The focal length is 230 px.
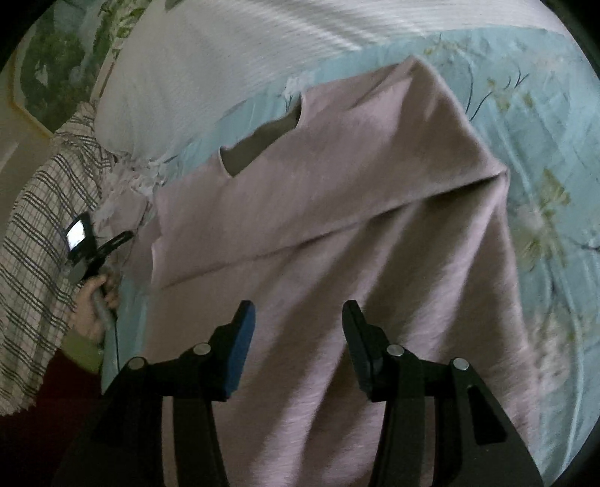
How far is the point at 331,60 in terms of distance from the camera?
0.236 m

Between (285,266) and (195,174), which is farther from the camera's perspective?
(195,174)

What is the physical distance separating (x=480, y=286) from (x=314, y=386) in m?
0.107

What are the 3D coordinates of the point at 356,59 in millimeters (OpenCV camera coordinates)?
(70, -229, 210)

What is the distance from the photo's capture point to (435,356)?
0.086 metres

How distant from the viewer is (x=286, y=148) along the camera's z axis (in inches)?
8.84

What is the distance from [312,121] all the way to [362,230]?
0.459 ft

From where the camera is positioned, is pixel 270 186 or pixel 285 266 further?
pixel 270 186

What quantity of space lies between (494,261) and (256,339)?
16.2 cm

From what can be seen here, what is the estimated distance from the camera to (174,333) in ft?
0.815

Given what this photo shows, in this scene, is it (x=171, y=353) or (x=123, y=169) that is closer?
(x=171, y=353)

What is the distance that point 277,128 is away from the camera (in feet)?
0.837

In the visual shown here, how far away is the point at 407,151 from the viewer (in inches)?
5.66

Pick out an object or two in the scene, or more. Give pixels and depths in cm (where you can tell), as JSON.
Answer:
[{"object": "white ribbed blanket", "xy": [263, 49], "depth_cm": 27.3}, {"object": "green leafy pillow", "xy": [56, 67]}, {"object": "light blue floral sheet", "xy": [544, 157]}, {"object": "plaid cloth", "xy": [34, 232]}]

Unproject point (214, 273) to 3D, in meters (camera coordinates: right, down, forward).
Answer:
(-0.090, 0.030, 0.233)

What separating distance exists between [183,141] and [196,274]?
0.402 m

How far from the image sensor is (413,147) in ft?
0.461

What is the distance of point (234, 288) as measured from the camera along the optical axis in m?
0.202
